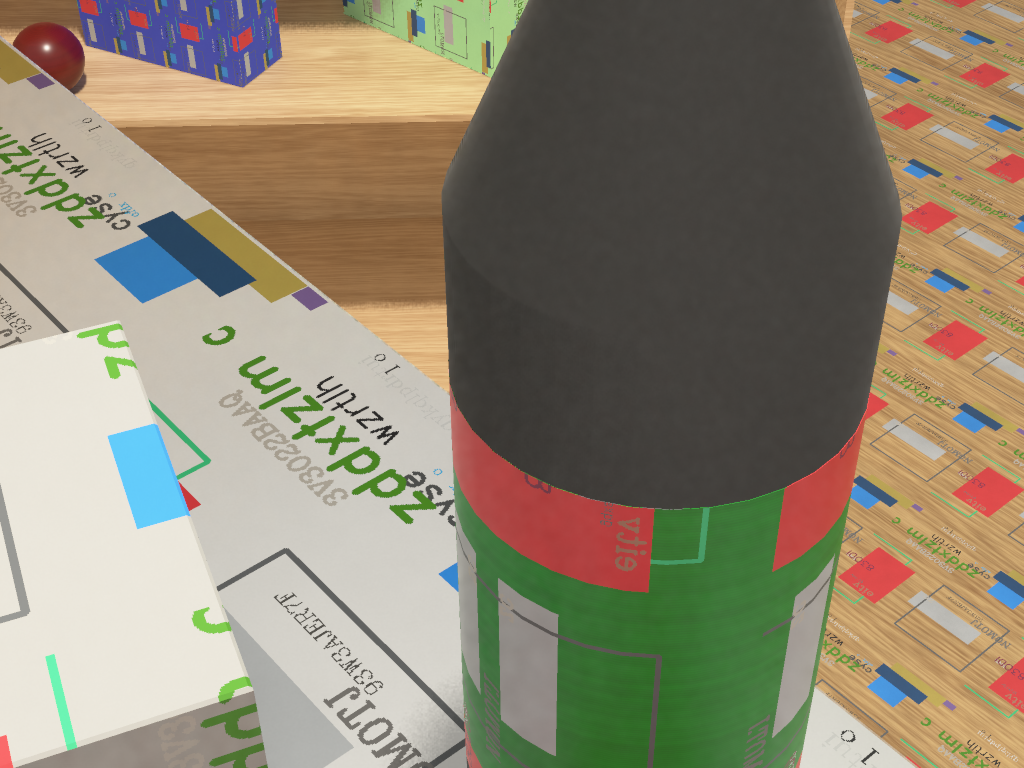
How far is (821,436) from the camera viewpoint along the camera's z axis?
252mm

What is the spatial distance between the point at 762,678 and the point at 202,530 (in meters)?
0.22

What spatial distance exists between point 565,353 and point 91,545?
15.1 centimetres

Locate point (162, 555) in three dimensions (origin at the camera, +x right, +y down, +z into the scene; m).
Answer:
(-0.077, 0.038, 0.337)

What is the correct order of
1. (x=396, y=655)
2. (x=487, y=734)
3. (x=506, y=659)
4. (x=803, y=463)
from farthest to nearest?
(x=396, y=655)
(x=487, y=734)
(x=506, y=659)
(x=803, y=463)

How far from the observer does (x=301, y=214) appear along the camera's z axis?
1591 millimetres

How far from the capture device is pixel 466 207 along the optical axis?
0.798 ft

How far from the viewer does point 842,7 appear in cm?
115.9

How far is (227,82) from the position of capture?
4.065ft

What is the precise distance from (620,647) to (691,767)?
39 millimetres

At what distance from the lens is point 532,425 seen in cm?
24.9

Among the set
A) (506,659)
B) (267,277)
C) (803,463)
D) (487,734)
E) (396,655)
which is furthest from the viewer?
(267,277)

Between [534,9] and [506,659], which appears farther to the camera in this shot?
[506,659]

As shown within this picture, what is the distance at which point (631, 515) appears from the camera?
252 millimetres

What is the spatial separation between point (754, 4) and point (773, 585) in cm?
10.5

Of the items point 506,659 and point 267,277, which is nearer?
point 506,659

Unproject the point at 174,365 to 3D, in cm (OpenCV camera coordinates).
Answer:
(-11.3, -0.6, 51.4)

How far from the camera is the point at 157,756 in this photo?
0.31m

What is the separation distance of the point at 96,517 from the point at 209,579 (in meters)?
0.03

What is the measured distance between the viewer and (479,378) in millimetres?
255

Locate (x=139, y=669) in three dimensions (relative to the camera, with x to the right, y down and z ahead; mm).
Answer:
(-76, 58, 313)

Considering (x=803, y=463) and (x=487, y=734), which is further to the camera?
(x=487, y=734)
